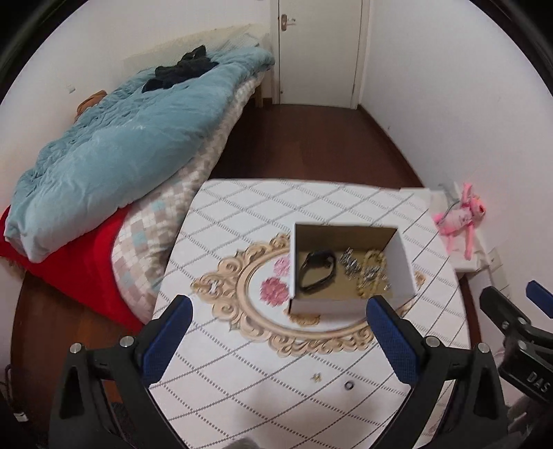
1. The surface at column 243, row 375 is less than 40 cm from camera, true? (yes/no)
Yes
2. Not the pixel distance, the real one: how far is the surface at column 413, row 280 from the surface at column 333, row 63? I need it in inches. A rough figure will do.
86
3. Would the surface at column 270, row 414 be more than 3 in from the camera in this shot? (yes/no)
Yes
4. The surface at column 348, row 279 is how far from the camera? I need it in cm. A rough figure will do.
33
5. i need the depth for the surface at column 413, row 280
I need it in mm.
247
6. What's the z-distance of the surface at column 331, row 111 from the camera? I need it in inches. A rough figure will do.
73
